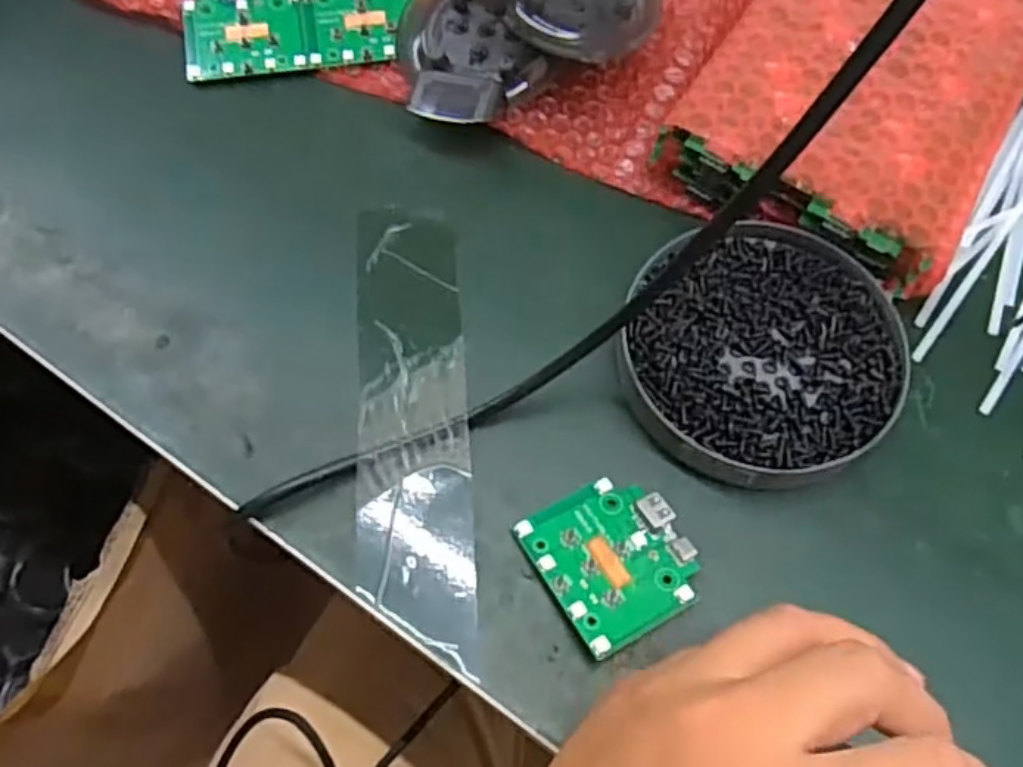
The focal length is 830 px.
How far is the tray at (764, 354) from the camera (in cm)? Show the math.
Endpoints: (671, 458), (869, 274)
Physical span ≈ 11.2 cm
Apparent span = sqrt((869 - 671)^2 + (458 - 274)^2) = 270 px
Distance from the camera = focal length * physical span / apparent span = 830 * 11.2 / 270 = 34.4 cm
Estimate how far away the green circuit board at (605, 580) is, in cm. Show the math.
Endpoints: (574, 492), (657, 627)
Physical span ≈ 5.9 cm
Apparent span = sqrt((657 - 574)^2 + (627 - 492)^2) = 158 px
Distance from the camera = focal length * physical span / apparent span = 830 * 5.9 / 158 = 31.0 cm
